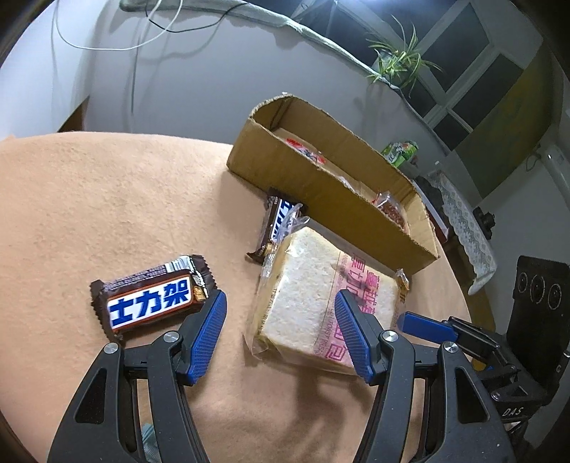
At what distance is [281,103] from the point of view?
9.97 inches

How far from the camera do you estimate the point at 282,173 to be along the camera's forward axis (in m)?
0.188

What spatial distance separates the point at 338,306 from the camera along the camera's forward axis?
0.372 ft

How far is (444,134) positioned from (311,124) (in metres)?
2.152

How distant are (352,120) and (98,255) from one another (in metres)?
0.807

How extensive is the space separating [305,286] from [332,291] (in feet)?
0.062

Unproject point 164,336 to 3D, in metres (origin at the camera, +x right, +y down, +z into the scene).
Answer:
(-0.047, 0.040, 0.072)

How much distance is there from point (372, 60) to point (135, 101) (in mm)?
747

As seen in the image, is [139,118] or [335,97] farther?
[335,97]

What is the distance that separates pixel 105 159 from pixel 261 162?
0.489 feet

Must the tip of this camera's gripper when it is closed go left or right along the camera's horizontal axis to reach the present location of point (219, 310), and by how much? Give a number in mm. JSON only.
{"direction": "left", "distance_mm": 31}

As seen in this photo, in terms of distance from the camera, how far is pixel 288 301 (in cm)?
12.0

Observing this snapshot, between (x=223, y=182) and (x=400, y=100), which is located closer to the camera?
(x=223, y=182)

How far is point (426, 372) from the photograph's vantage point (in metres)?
0.060

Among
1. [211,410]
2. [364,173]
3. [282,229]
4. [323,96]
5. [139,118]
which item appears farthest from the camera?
[323,96]

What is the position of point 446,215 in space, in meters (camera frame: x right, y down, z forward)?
(0.958, -0.122, 1.003)

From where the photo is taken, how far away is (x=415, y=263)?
214 millimetres

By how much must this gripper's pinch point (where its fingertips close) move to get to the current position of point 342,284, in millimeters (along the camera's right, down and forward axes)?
(39, -4, 5)

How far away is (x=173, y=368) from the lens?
0.058 meters

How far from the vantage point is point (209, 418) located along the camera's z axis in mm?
89

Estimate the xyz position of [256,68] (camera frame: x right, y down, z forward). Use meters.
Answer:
(-0.066, -0.447, 0.455)

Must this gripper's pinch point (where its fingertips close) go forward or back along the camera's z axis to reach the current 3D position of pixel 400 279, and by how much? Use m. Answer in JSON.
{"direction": "forward", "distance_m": 0.027}

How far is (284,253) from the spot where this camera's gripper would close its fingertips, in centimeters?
2.5

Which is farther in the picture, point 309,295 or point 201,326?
point 309,295

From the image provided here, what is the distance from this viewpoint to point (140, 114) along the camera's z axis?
17.86 inches

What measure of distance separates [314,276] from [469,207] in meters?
1.417

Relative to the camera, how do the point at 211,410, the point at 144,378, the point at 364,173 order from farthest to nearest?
the point at 364,173
the point at 211,410
the point at 144,378
